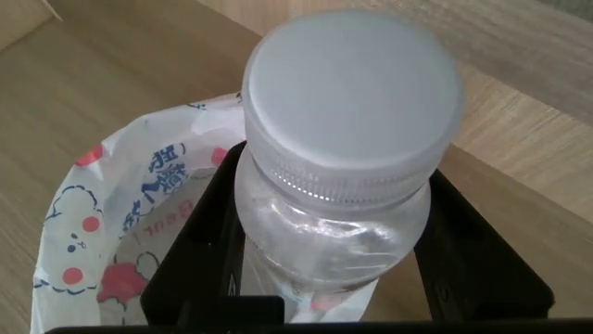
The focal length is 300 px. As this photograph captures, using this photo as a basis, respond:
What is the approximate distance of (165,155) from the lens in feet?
0.86

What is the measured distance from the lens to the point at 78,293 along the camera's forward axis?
202 mm

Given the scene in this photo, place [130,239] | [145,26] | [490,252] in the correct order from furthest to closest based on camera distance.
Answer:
[145,26], [130,239], [490,252]

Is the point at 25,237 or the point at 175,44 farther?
the point at 175,44

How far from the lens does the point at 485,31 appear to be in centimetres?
22.2

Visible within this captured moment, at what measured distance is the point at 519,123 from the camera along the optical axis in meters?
0.26

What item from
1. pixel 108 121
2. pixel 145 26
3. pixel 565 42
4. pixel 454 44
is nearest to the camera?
pixel 565 42

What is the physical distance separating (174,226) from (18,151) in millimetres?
223

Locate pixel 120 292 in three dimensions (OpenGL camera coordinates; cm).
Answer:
(-15.9, -11.5, -27.5)

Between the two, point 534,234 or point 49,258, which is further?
point 534,234

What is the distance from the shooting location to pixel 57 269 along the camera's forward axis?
201mm

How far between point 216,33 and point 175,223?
275 mm

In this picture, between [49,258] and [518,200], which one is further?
[518,200]

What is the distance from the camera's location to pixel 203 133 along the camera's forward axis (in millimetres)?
271

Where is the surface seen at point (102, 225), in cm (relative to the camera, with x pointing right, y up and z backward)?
(-15.2, -4.7, -23.8)

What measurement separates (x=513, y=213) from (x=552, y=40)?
18.5 centimetres

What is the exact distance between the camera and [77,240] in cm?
21.5

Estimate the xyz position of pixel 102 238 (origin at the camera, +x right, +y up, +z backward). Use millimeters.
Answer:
(-152, -57, -238)

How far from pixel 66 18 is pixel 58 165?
0.24 metres

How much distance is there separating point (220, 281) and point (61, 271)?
0.20m

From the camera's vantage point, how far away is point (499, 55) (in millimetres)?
228

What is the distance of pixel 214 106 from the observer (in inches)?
10.46

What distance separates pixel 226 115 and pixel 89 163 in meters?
0.11
